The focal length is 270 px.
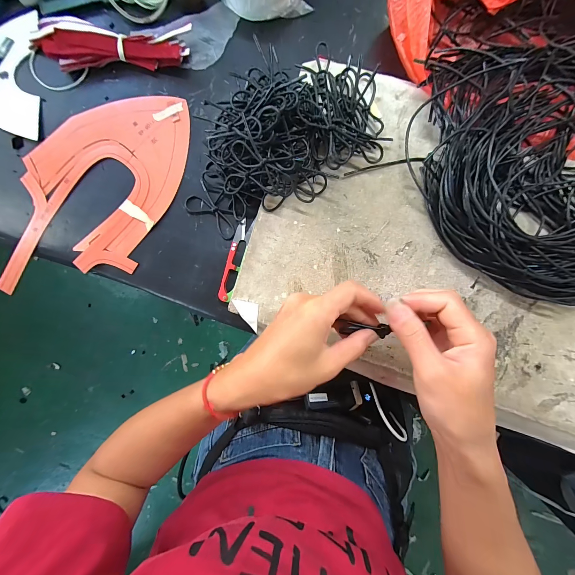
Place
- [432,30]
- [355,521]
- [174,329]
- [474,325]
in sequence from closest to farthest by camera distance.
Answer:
[474,325]
[355,521]
[432,30]
[174,329]

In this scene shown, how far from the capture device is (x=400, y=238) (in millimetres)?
282

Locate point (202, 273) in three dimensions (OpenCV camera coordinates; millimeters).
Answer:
(-100, -16, 314)

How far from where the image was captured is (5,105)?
331 mm

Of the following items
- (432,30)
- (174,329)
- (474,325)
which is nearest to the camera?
(474,325)

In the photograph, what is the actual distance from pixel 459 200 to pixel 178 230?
0.994ft

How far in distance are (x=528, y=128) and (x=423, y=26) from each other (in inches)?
5.64

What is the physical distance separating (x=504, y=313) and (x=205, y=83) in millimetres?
428

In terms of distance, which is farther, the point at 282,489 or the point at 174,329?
the point at 174,329

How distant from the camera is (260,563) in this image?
0.167 m

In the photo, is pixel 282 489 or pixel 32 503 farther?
pixel 282 489

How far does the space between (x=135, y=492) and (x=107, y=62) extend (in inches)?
18.84

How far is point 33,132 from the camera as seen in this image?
33.5cm

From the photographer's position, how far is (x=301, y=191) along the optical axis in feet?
0.930

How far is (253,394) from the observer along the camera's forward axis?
0.636ft

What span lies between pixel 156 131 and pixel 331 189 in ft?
0.756

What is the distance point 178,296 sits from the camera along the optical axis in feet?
1.033

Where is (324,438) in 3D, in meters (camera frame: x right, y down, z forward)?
(0.047, 0.190, 0.337)

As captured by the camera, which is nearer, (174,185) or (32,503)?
(32,503)

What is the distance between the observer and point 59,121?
0.335m

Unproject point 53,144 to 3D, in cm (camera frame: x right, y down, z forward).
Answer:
(-29.0, -17.7, 33.1)

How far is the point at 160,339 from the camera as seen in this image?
1.037 m

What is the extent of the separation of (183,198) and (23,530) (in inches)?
12.25
